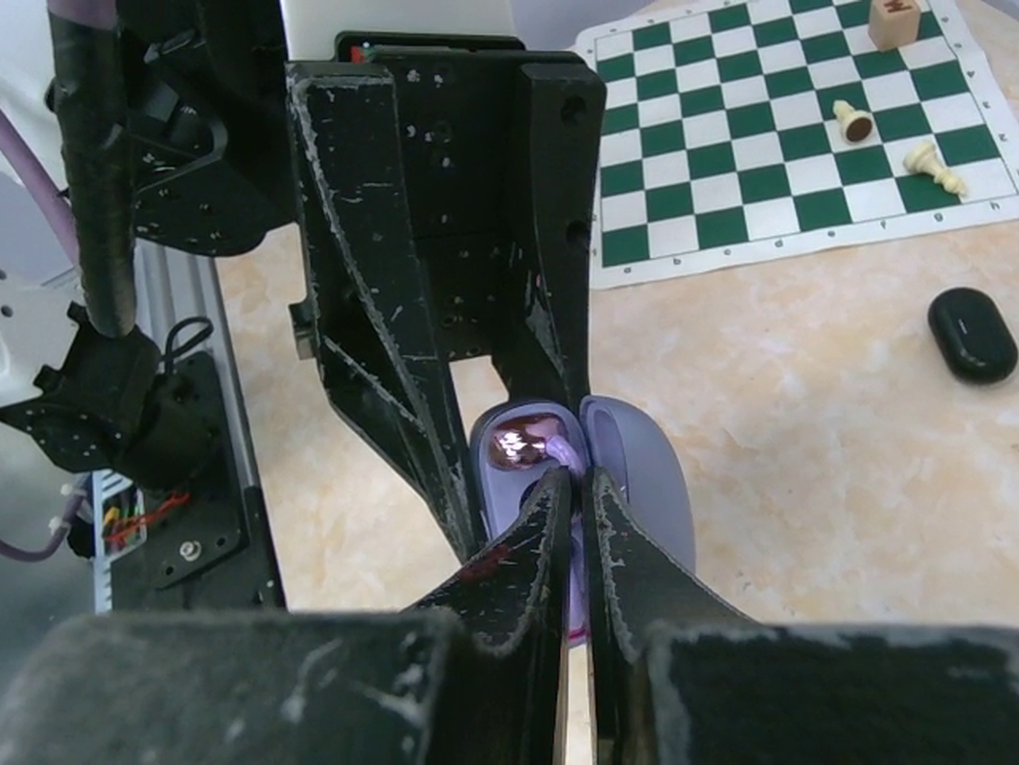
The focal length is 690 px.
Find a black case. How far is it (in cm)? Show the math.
Pixel: (973, 335)
Edges: (949, 290), (995, 383)
Apparent size = √((995 - 949)² + (383 - 290)²) = 104 px
Actual size ≈ 6.4 cm
Distance = focal length × actual size / apparent size = 690 × 6.4 / 104 = 42.5 cm
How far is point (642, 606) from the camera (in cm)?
7.8
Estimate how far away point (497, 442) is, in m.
0.16
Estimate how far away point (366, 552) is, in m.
0.46
